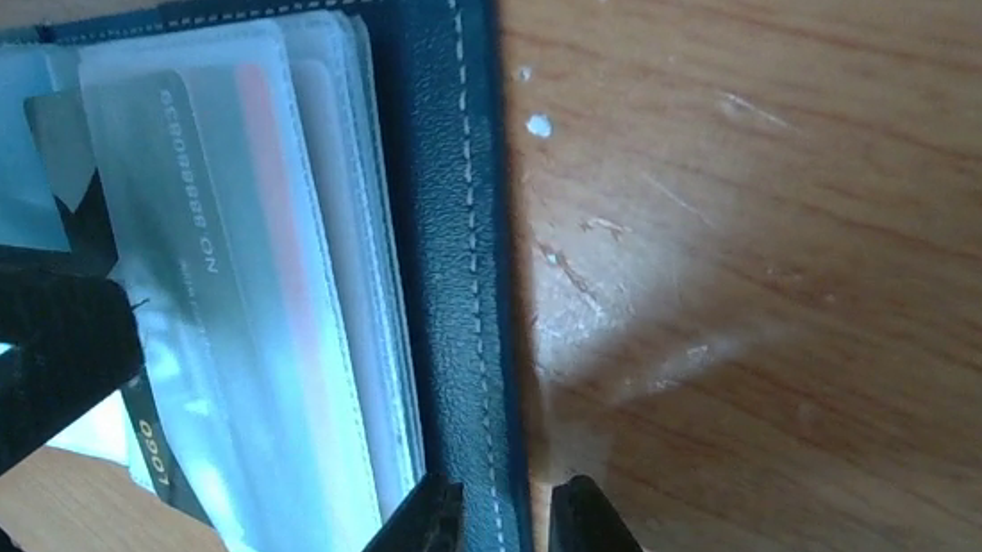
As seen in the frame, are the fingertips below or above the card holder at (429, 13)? Below.
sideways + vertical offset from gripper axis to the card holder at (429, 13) Left: 0.4 inches and up: 2.4 inches.
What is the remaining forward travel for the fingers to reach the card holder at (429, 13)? 0.7 inches.
